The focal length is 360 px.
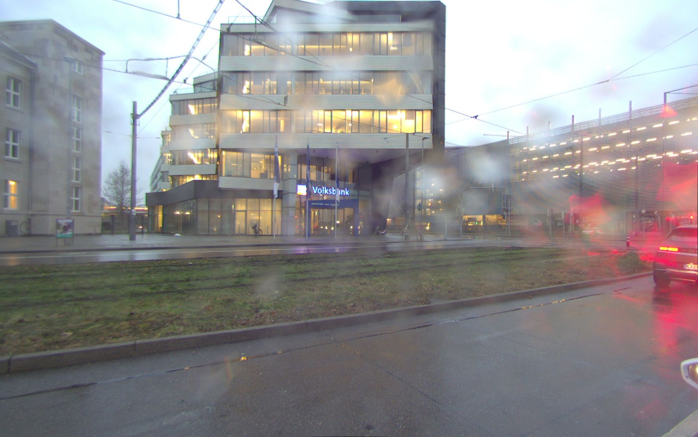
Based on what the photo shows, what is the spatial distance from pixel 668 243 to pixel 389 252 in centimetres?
978

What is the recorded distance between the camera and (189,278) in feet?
27.4

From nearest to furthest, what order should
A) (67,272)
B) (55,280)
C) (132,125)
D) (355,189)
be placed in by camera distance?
(55,280)
(67,272)
(132,125)
(355,189)

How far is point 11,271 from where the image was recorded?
944 cm

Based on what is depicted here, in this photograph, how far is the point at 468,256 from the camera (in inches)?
564

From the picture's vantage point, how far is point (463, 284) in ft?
25.4

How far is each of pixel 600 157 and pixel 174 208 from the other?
80653 mm

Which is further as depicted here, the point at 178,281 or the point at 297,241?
the point at 297,241

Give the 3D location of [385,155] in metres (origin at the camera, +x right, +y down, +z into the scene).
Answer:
(3.75, -6.95, 39.43)

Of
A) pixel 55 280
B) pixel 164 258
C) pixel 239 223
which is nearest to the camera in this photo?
pixel 55 280

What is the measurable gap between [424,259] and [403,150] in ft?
83.2

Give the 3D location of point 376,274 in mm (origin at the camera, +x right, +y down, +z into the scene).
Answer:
(619, 1281, 9028)

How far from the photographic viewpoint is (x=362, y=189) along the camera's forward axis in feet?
141

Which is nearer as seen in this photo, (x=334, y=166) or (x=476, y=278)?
(x=476, y=278)

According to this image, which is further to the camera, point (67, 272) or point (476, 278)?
point (67, 272)

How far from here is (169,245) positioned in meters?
17.7

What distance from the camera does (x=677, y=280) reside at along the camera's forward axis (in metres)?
8.58

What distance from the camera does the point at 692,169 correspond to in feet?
66.5

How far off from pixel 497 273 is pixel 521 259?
5.11 metres

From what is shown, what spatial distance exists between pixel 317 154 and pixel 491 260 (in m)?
29.2

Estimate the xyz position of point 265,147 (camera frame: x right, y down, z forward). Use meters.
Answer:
(-8.68, -7.10, 36.07)

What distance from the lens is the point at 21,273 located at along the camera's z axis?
8.80 metres

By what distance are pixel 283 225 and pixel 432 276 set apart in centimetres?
2916
